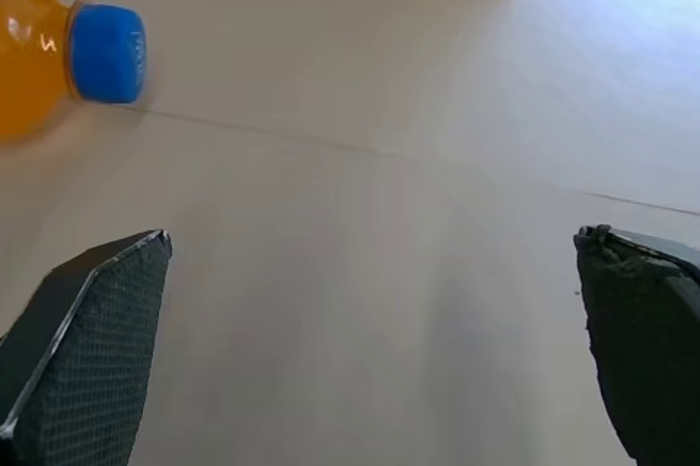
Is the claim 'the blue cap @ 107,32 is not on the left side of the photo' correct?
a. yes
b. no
b. no
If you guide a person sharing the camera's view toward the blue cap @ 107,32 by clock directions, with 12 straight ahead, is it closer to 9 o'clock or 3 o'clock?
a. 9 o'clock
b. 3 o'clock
a. 9 o'clock
